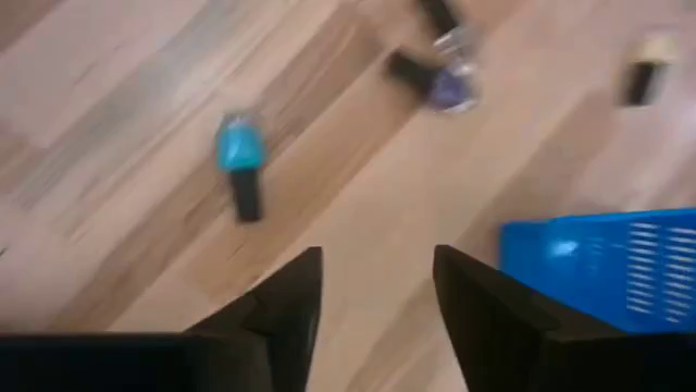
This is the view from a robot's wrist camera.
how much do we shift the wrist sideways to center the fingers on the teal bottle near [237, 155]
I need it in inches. left: 3
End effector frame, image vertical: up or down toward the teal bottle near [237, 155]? up
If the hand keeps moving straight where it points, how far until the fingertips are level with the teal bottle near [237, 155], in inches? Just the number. 4
